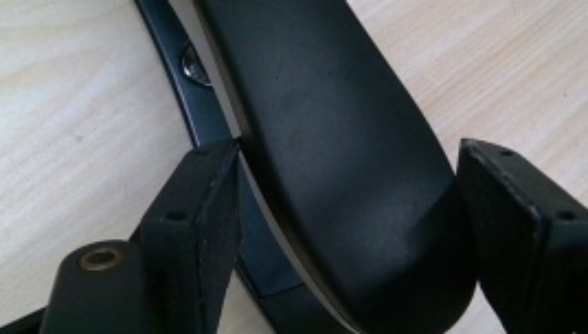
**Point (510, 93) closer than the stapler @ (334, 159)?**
no

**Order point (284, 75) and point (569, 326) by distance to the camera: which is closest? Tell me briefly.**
Point (569, 326), it seems.

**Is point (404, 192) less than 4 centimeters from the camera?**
no

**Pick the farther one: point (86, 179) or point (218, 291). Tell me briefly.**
That would be point (86, 179).

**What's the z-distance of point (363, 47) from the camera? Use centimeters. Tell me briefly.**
It's about 10.6 centimeters away.

